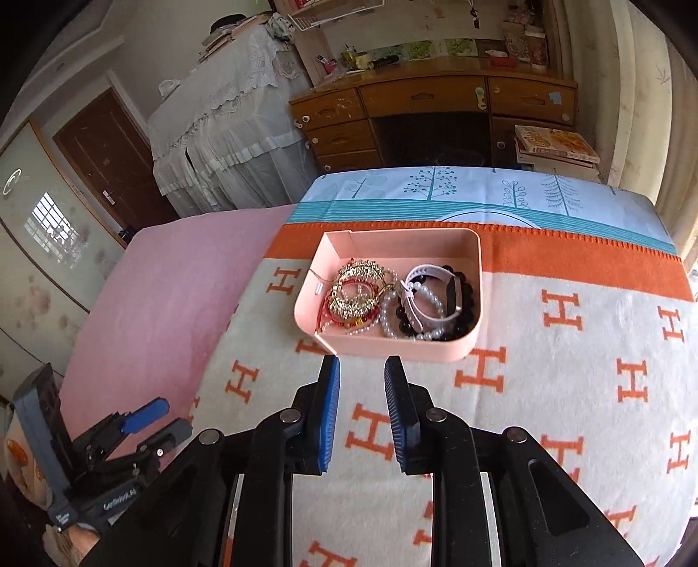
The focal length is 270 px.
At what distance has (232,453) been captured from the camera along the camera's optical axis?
0.063 metres

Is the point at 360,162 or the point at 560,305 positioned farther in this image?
the point at 360,162

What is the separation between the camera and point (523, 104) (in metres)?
0.620

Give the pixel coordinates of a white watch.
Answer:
[432, 283]

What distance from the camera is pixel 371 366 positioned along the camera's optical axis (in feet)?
0.849

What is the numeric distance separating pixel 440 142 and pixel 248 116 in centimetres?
93.1

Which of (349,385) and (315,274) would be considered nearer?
(349,385)

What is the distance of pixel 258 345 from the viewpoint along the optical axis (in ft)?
1.045

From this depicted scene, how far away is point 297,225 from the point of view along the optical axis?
42.9cm

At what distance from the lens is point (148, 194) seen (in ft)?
6.799

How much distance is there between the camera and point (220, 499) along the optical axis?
0.046m

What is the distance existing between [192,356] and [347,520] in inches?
20.83

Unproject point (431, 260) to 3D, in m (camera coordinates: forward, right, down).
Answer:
(0.304, 0.083, -0.047)

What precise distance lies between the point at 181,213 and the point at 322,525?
2.494m

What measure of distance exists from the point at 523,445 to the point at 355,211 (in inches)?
15.49

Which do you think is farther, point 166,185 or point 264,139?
point 166,185

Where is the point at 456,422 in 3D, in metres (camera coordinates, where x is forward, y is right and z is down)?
(0.073, 0.030, 0.038)

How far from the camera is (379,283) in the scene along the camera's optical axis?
289 mm
